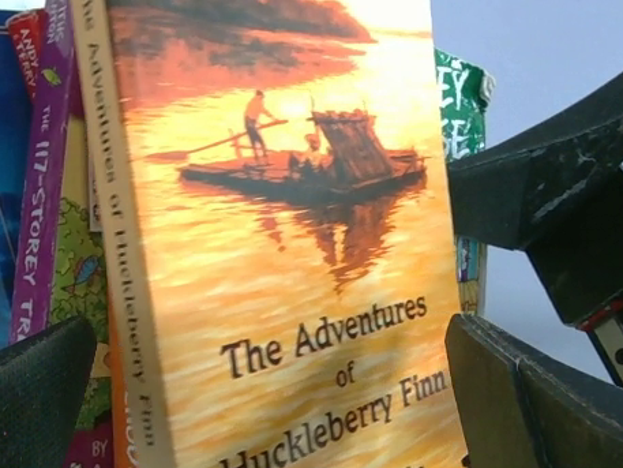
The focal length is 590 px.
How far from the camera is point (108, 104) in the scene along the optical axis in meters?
0.121

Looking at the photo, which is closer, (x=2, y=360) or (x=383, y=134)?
(x=2, y=360)

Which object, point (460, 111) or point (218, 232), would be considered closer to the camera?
point (218, 232)

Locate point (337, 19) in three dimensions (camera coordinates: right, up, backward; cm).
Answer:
(0.7, 5.7, -15.9)

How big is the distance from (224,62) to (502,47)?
56.8 centimetres

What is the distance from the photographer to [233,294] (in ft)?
0.435

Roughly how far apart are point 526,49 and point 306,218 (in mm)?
562

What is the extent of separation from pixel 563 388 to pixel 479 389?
1.20 inches

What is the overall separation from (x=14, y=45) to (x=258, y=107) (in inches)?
4.21

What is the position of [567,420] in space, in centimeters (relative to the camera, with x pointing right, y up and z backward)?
(3.7, -2.7, -8.5)

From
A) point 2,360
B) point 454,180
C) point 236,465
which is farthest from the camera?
point 454,180

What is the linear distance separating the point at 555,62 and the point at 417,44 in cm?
50.6

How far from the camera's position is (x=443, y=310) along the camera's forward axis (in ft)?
0.595

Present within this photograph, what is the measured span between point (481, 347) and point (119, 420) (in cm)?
10.8

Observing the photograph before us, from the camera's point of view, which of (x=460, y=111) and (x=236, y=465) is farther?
(x=460, y=111)

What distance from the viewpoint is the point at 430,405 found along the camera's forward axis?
0.174m

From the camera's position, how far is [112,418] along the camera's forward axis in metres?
0.172

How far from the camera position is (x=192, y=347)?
125mm

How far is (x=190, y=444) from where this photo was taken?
12.2cm

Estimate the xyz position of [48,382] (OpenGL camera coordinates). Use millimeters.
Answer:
(-53, -30, -117)

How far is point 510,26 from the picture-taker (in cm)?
62.2

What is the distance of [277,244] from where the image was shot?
141 mm

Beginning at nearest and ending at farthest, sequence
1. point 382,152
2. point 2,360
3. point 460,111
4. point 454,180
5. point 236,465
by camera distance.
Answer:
point 2,360
point 236,465
point 382,152
point 454,180
point 460,111
